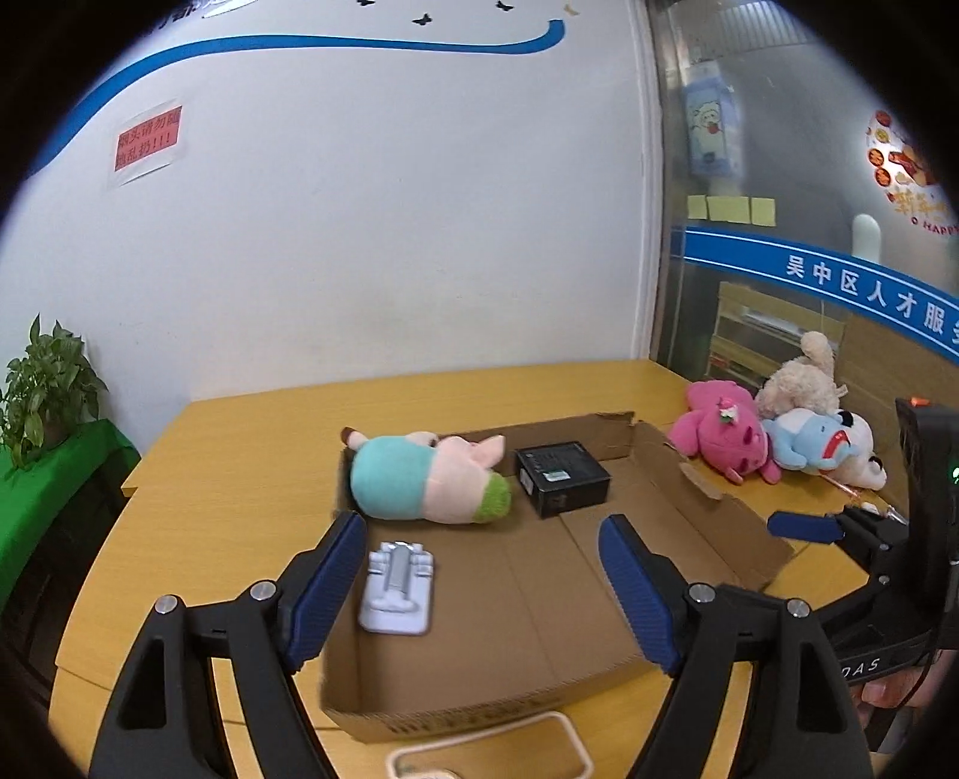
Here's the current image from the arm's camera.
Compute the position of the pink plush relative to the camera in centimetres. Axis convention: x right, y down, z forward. [38.5, 2.7, 50.4]
